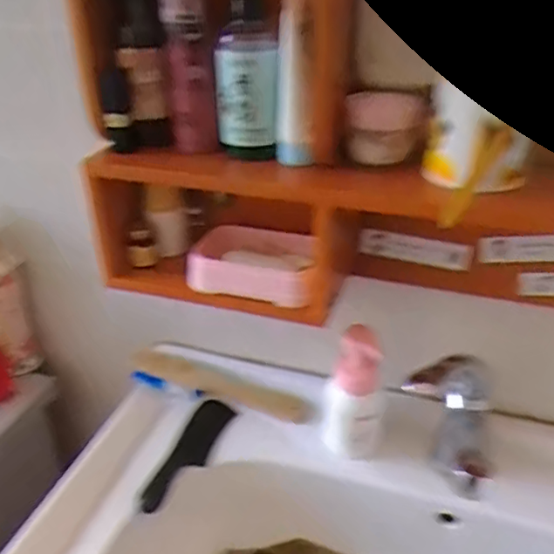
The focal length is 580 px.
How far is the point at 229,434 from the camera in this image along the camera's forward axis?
70.9 cm

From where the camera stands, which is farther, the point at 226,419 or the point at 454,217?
the point at 226,419

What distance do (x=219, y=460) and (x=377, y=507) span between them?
19.0cm

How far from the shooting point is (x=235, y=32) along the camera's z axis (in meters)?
0.505

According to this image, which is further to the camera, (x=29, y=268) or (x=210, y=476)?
(x=29, y=268)

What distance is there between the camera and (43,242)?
0.808 metres

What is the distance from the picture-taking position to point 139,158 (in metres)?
0.572

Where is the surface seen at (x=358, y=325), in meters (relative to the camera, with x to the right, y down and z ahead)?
(0.088, 0.053, 0.632)

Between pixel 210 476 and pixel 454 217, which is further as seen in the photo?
pixel 210 476

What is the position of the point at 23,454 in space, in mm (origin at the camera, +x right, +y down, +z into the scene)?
(-332, 233, 755)

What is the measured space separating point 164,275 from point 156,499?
246mm

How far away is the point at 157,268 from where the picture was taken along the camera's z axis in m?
0.653

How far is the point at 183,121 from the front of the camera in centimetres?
57.3

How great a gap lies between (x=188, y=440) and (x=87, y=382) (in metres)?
0.322

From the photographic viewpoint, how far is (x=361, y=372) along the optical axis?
25.20 inches

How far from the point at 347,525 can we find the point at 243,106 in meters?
0.477

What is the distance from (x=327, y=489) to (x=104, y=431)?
0.273m

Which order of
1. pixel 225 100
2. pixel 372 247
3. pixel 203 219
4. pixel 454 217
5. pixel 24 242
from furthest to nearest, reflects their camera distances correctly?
pixel 24 242 > pixel 203 219 > pixel 372 247 > pixel 225 100 > pixel 454 217

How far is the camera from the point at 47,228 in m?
0.798

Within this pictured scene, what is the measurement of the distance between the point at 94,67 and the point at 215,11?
0.134 m

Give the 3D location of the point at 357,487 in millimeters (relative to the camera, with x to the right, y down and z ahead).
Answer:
(92, 242, 670)

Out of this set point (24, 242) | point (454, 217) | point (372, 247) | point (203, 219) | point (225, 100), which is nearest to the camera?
point (454, 217)

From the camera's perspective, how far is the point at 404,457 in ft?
2.188
